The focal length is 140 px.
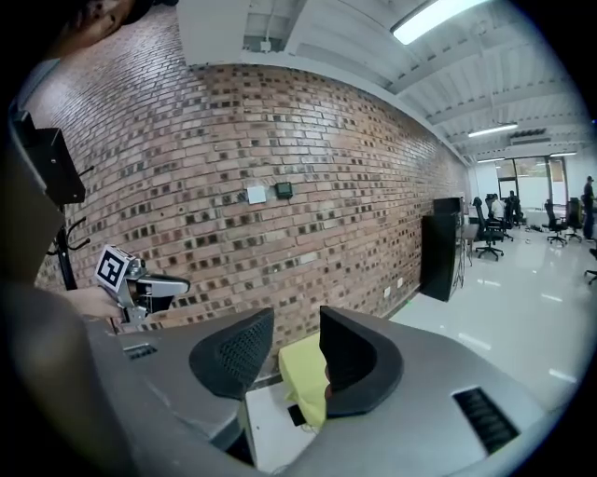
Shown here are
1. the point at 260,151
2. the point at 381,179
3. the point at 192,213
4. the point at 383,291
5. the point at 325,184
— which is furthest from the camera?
the point at 383,291

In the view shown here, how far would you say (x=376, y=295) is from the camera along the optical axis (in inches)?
51.32

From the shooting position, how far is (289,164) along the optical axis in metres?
0.836

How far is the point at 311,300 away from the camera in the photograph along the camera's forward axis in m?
1.000

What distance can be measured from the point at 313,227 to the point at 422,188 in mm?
1854

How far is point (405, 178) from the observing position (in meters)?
1.336

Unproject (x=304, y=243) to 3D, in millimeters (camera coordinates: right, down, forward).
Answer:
(49, 24, 926)

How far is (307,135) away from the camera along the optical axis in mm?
859

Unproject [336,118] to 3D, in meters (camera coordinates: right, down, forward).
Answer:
(0.325, -1.008, 0.932)

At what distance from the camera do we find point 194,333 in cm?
6.1

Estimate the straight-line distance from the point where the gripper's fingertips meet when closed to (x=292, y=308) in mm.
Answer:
953

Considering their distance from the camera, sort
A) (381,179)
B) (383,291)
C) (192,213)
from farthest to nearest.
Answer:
(383,291) > (381,179) > (192,213)

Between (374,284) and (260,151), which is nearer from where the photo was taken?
(260,151)

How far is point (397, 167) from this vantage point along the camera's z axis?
126.6cm

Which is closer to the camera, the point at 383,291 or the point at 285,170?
the point at 285,170

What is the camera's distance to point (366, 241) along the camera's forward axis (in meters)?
1.146

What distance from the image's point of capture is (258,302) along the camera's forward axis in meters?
0.857

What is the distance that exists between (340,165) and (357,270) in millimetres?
875

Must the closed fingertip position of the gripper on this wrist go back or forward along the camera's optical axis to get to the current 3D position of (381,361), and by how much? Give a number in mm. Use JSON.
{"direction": "back", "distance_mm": 60}

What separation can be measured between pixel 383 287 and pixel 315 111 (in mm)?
1773

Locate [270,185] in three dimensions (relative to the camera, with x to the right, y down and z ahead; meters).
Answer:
(-0.158, -0.327, 0.809)

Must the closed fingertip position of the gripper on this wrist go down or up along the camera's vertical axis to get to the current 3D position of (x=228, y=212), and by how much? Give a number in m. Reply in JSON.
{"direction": "up", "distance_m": 0.206}

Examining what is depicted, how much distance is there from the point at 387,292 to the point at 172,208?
6.661 ft

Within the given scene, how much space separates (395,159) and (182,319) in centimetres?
235.2

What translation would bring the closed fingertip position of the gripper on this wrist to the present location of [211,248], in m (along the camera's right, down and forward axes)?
(-0.478, -0.006, 0.618)

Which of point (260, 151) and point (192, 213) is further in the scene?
point (260, 151)

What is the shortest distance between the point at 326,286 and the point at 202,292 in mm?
846
